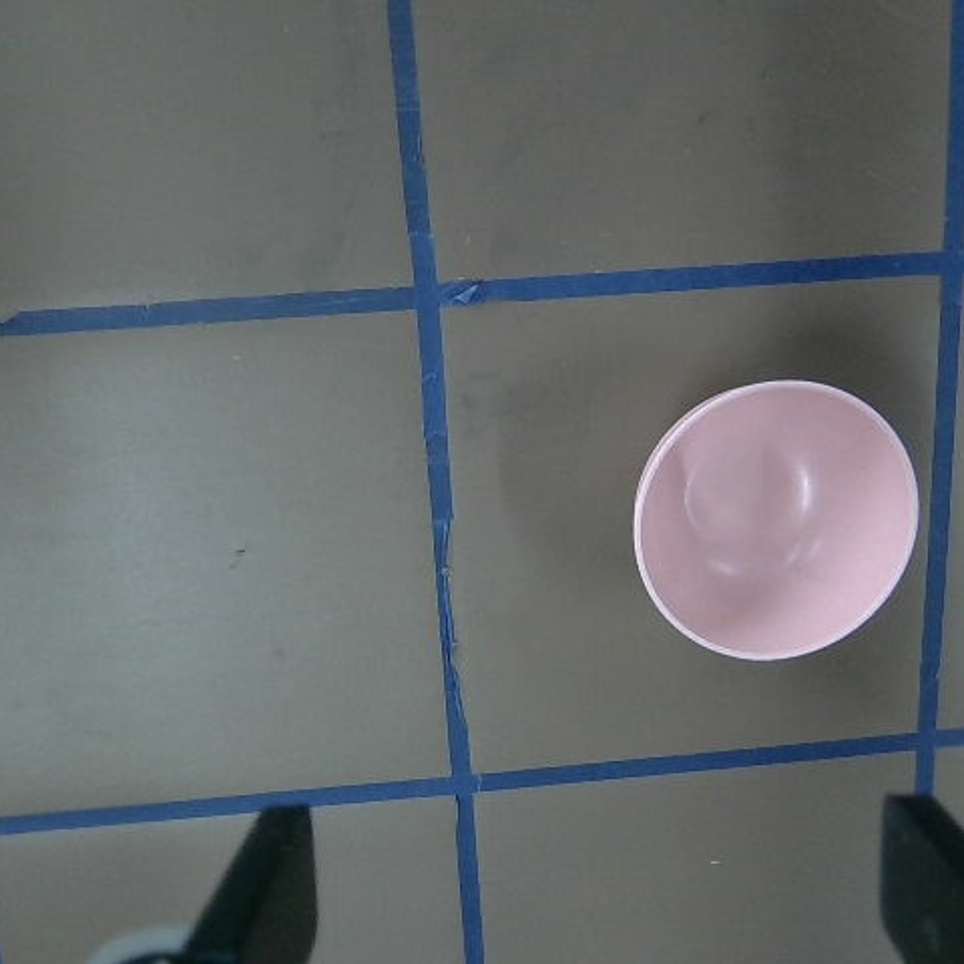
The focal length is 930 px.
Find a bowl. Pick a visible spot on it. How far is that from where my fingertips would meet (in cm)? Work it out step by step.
Where the fingertips would meet: pixel (591, 821), depth ≈ 16.0 cm
Bowl: pixel (780, 497), depth ≈ 43.1 cm
Ahead = object depth − fingertip depth = 43.1 − 16.0 = 27.1 cm
Right of the fingertips ≈ 10.8 cm
Down from the fingertips ≈ -5.2 cm
Total distance = √(ahead² + right² + down²) = √(27.1² + 10.8² + (-5.2)²) = 29.6 cm
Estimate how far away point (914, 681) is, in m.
0.466
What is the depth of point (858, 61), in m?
0.391
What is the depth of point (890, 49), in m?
0.391
